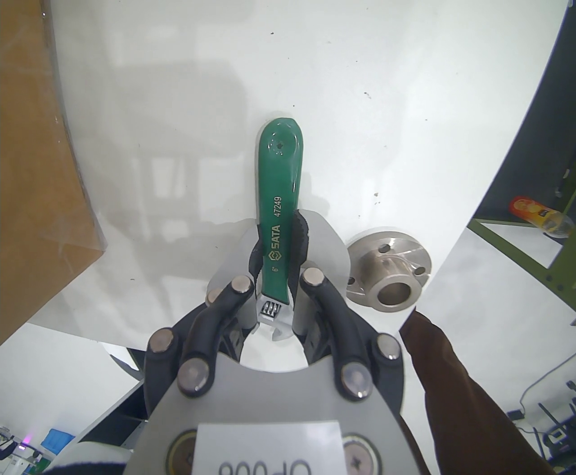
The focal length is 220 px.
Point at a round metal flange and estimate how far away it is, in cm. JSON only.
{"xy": [390, 266], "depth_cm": 11.7}
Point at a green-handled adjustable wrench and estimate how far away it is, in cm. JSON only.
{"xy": [281, 145], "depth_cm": 10.0}
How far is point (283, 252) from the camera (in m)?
0.125
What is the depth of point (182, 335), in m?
0.075
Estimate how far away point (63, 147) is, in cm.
10.9
